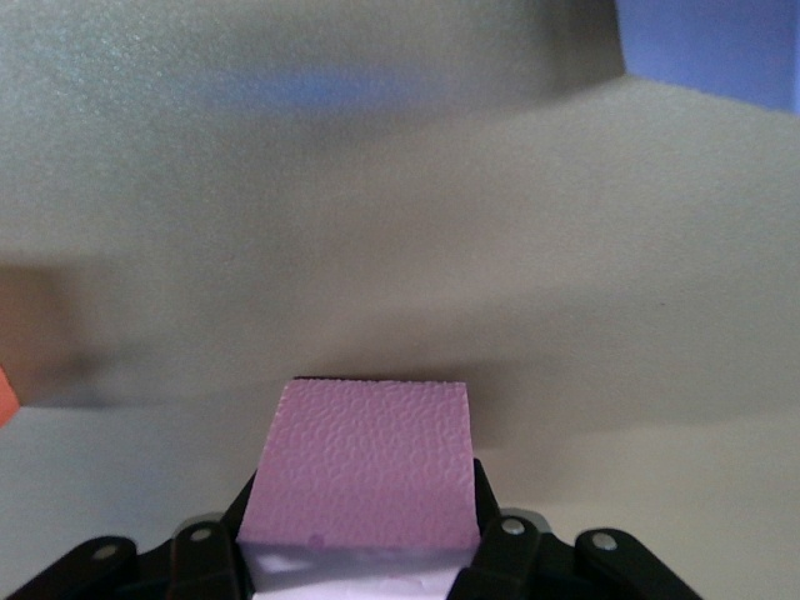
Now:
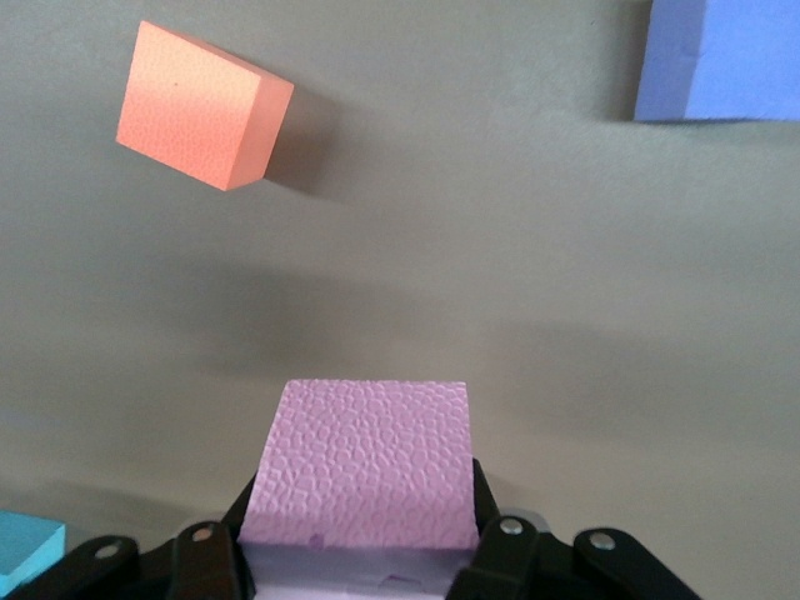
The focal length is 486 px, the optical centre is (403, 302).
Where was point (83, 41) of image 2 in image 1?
out of view
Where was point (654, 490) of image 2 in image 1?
out of view
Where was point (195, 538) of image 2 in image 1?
on the gripper
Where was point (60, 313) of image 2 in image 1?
out of view
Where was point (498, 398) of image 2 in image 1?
hidden
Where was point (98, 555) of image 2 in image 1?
on the gripper
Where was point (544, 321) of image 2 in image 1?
[569, 471]
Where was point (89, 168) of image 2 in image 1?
out of view
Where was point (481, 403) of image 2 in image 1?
hidden
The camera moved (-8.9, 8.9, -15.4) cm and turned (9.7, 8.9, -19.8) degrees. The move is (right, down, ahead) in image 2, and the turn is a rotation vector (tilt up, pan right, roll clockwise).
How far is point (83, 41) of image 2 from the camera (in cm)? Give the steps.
In image 1: out of view, so can't triangulate
Estimated depth ≈ 28.1 cm
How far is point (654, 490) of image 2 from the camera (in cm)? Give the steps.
In image 1: out of view, so can't triangulate
Estimated depth ≈ 36.0 cm
